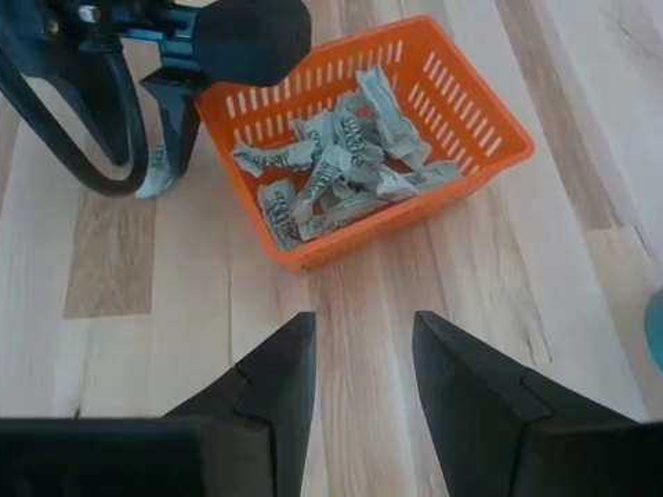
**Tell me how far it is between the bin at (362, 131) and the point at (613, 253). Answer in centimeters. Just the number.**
17.2

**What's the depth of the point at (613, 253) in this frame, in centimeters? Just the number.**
27.9

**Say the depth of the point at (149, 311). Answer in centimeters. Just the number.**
24.1

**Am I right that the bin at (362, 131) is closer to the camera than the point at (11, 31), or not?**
Nope.

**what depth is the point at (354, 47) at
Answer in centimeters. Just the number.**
27.0

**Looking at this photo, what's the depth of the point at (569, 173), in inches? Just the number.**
11.9

